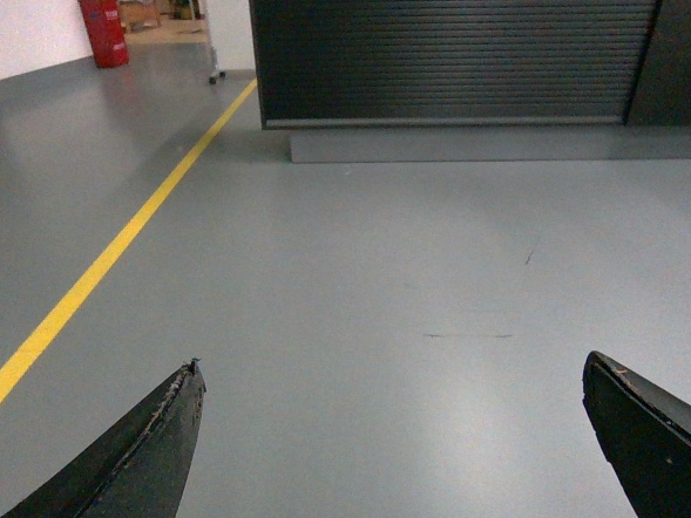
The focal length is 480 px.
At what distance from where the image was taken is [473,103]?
66.49 inches

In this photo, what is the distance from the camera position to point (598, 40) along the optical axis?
1.587 metres

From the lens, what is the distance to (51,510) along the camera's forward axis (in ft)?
0.209

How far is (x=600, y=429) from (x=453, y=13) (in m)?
1.712

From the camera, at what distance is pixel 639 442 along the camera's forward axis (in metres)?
0.081

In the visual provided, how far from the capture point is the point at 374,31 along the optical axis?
1577 millimetres

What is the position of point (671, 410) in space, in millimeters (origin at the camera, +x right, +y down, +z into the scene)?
(54, 25, 77)

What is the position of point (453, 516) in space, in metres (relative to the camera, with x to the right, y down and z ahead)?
(0.154, 0.368, 0.666)

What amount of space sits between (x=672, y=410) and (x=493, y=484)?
72.3 cm

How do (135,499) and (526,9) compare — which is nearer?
(135,499)

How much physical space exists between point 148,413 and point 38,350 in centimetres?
107.9

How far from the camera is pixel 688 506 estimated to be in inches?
2.83

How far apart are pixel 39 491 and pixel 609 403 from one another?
0.096m

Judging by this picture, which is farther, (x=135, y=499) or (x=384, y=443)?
(x=384, y=443)

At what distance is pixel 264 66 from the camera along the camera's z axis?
64.11 inches

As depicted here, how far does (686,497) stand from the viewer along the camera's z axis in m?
0.072
